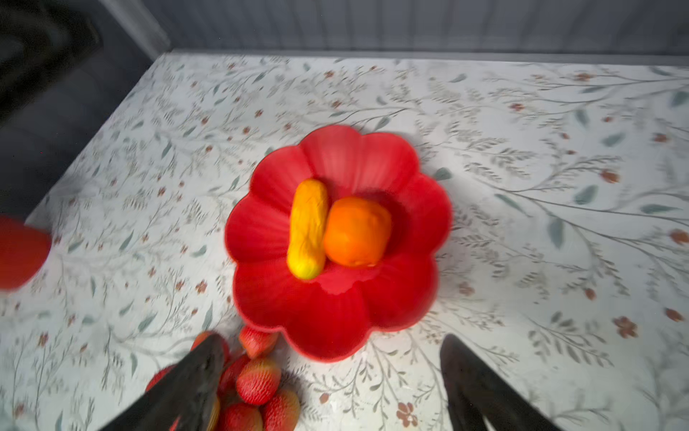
**Question:** Could the fingertips reach the red strawberry at 259,378 only by traveling more than 7 centimetres in a straight line?
Options: No | Yes
**Answer:** Yes

**Question:** Sideways direction to move the gripper away from the yellow oblong fruit at 309,204?
Options: right | left
**Answer:** right

**Question:** Going from the red flower-shaped fruit bowl at 326,311 to the red strawberry at 259,378, what are the camera-frame left/right, up/down and forward/back distances?
Options: right by 6.0 centimetres, down by 4.0 centimetres, back by 4.0 centimetres | right by 6.0 centimetres, up by 4.0 centimetres, back by 4.0 centimetres | left by 6.0 centimetres, up by 4.0 centimetres, back by 4.0 centimetres | left by 6.0 centimetres, down by 4.0 centimetres, back by 4.0 centimetres
**Answer:** left by 6.0 centimetres, down by 4.0 centimetres, back by 4.0 centimetres

**Question:** Considering only the image's vertical axis, to reach the red flower-shaped fruit bowl at 326,311, which way does the yellow oblong fruit at 309,204 need to move?
Options: up | down
**Answer:** down

